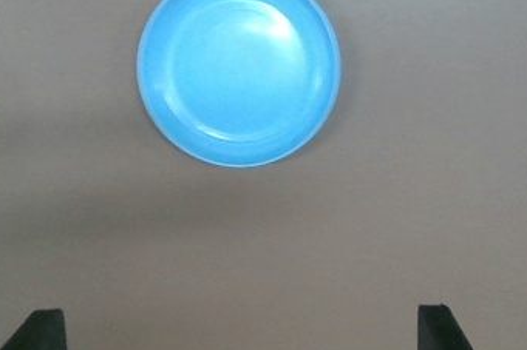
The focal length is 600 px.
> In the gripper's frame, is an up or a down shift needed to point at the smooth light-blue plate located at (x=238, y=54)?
Move the gripper up.
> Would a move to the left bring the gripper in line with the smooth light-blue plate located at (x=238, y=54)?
yes
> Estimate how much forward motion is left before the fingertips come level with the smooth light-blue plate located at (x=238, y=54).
Something like 44.5 centimetres.
